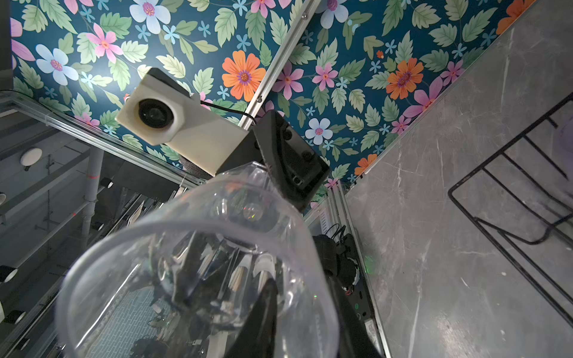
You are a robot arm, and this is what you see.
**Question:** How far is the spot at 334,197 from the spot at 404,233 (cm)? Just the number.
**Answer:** 29.1

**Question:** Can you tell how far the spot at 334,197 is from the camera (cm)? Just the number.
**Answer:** 70.7

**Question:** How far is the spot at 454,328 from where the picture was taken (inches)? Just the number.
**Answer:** 12.0

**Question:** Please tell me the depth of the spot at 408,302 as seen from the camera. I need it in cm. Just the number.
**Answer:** 37.4

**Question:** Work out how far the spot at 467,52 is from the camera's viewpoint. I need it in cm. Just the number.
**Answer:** 50.5

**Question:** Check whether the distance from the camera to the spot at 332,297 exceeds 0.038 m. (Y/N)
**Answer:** Y

